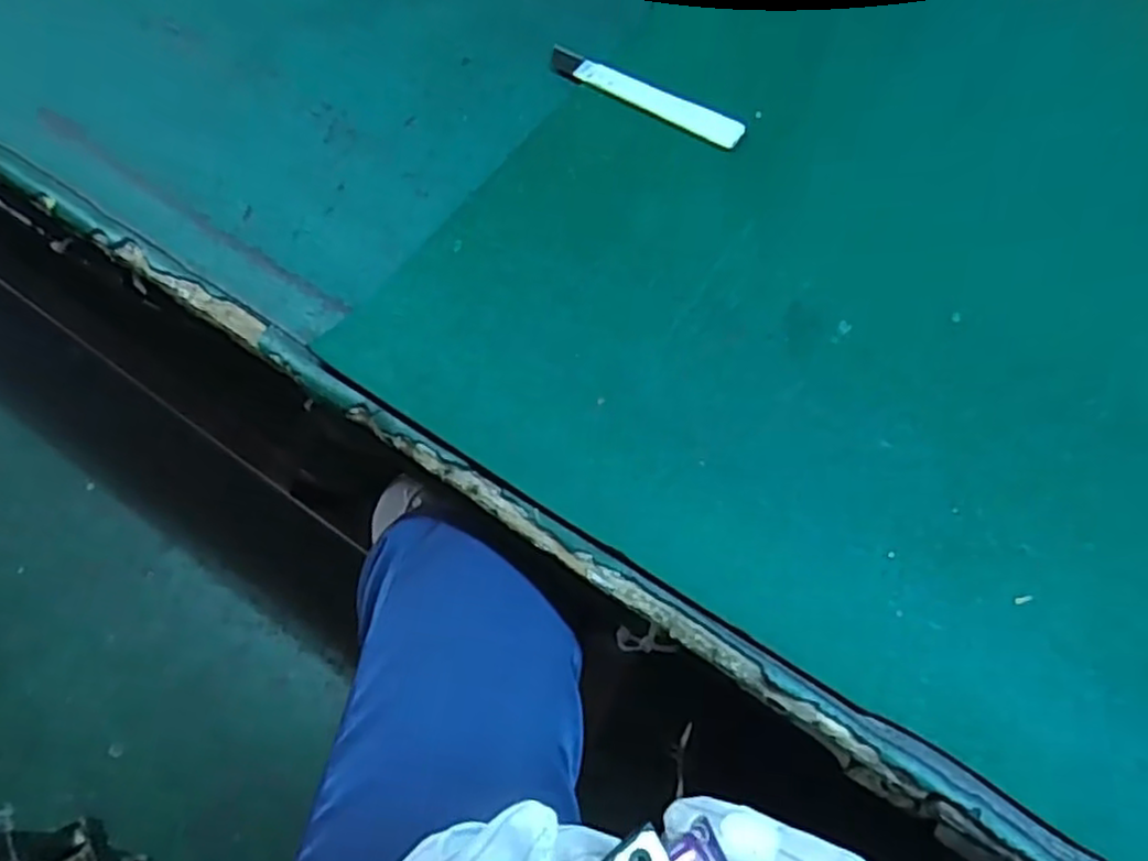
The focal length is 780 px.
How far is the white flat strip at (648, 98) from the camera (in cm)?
50.4
